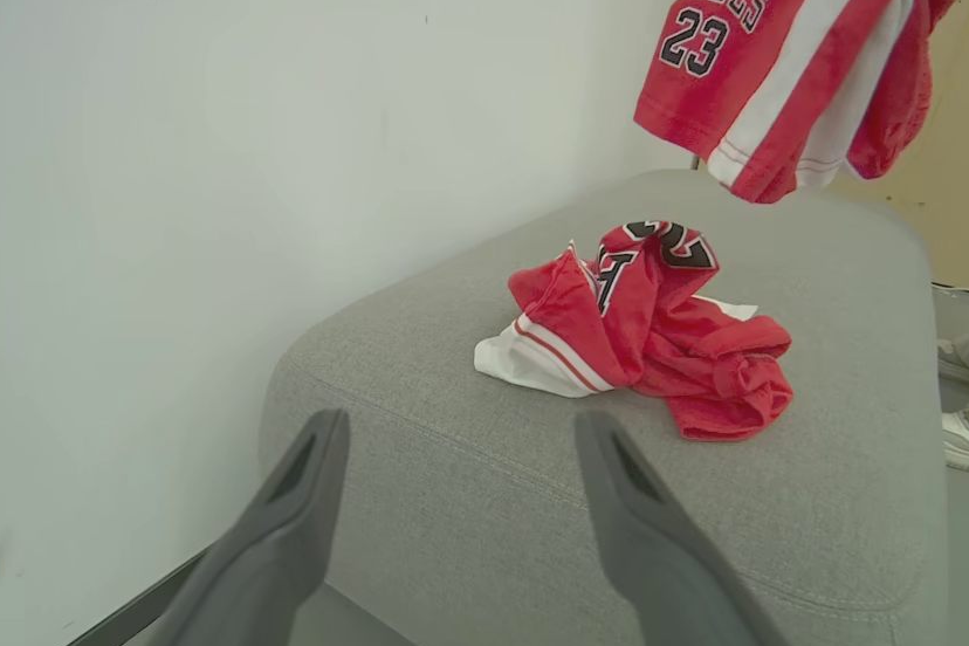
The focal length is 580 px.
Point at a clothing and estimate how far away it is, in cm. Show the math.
Pixel: (617, 328)
Endpoints: (511, 277), (775, 360)
Apparent size = sqrt((775 - 511)^2 + (360 - 277)^2) = 277 px
Actual size ≈ 19.4 cm
Distance = focal length * actual size / apparent size = 580 * 19.4 / 277 = 40.6 cm
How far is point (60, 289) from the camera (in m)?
0.441
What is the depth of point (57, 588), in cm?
52.3
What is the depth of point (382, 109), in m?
0.640
